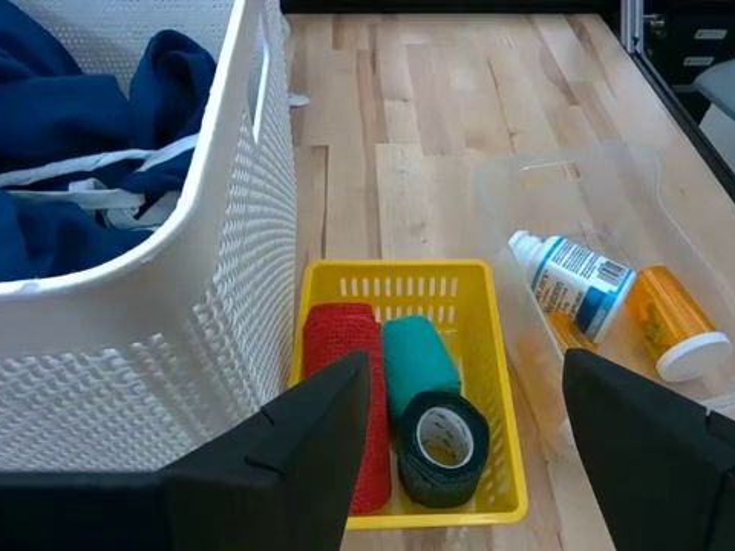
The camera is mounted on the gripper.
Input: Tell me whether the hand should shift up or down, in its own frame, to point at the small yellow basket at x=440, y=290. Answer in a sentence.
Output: For pointing at the small yellow basket at x=440, y=290, the required vertical shift in the gripper frame is down.
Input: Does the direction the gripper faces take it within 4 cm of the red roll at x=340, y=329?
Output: no
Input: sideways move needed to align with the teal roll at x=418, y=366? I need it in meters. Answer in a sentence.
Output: To line the gripper up with the teal roll at x=418, y=366, it needs to move 0.014 m to the left.
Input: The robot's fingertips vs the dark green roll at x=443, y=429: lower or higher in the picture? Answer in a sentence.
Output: The robot's fingertips are higher in the picture.
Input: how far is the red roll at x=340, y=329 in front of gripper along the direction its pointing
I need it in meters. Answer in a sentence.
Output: To be level with the red roll at x=340, y=329, the gripper must still advance 0.146 m.
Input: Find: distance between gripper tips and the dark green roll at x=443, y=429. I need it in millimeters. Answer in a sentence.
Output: The dark green roll at x=443, y=429 lies roughly 161 mm from the fingertips.
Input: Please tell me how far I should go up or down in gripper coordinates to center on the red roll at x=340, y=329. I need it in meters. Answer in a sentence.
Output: The up/down move of the end effector in its own frame that lines it up with the red roll at x=340, y=329 is 0.060 m down.
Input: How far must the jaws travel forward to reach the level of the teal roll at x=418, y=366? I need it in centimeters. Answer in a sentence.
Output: The remaining forward travel before the fingers are even with the teal roll at x=418, y=366 is 15.2 cm.
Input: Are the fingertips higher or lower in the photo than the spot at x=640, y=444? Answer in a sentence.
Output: In the photo, the fingertips appear higher than the spot at x=640, y=444.
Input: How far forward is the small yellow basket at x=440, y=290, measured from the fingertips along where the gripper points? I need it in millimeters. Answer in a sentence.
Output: The approach depth from the fingertips to the small yellow basket at x=440, y=290 is about 213 mm.
